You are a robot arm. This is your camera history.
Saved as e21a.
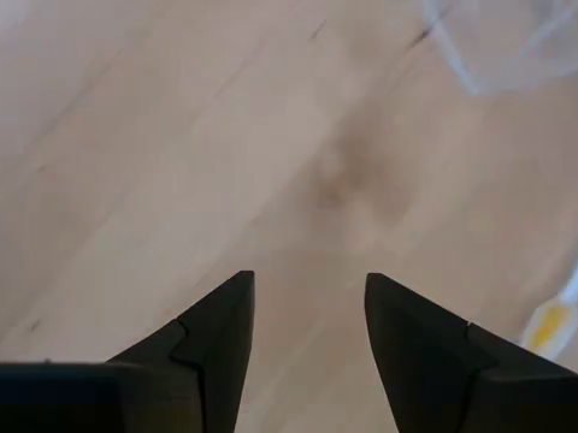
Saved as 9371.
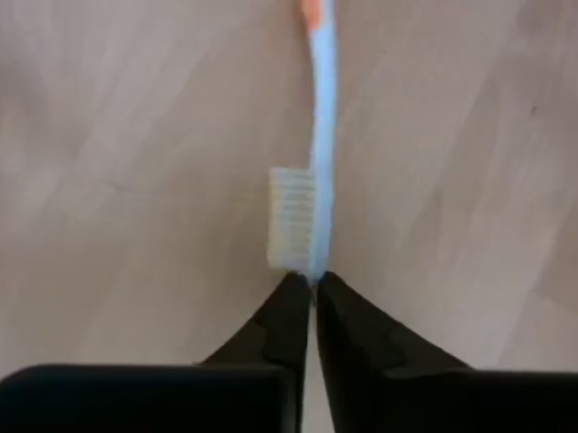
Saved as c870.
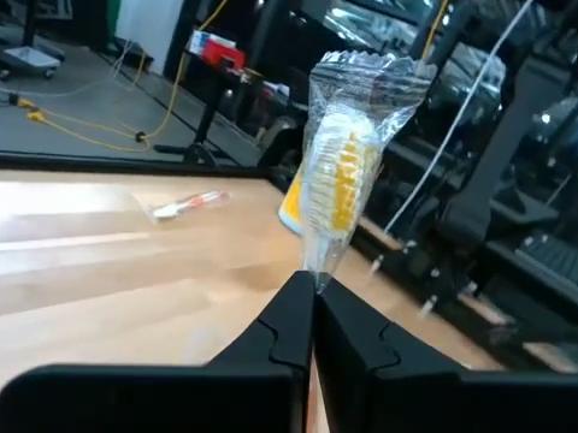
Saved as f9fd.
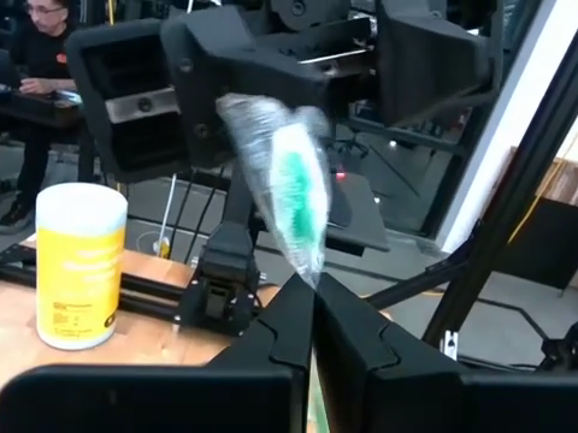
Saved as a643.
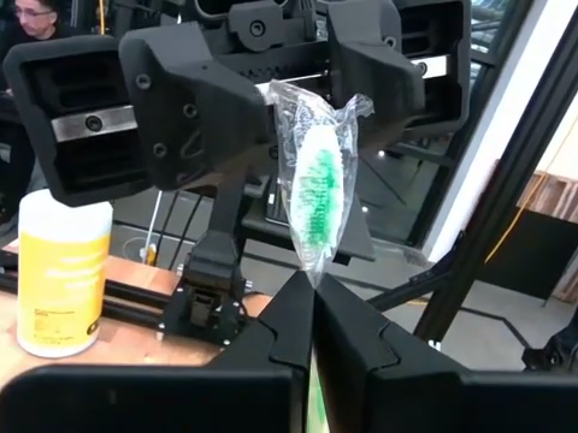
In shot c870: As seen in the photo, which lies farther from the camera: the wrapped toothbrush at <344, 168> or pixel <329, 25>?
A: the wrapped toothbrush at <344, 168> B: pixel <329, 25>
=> B
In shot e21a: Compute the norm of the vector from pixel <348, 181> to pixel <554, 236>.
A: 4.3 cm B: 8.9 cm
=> B
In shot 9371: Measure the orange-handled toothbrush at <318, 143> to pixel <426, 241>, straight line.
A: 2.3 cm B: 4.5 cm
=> B
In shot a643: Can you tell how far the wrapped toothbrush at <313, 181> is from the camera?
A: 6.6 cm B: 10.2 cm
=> B
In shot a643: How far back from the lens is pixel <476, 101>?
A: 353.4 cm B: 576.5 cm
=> A
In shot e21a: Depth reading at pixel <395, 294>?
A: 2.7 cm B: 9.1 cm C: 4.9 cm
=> B
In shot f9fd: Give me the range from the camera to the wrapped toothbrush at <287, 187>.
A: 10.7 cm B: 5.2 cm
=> A
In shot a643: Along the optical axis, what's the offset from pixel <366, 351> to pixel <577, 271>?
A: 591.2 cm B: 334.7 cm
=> B
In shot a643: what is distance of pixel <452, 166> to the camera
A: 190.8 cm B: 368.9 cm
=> B
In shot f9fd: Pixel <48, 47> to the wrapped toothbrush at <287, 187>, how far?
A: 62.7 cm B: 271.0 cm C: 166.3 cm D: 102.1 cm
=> B
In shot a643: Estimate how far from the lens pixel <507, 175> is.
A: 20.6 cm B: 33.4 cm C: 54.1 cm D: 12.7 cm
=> C
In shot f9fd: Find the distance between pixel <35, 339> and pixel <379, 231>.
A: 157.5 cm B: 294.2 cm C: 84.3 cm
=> C
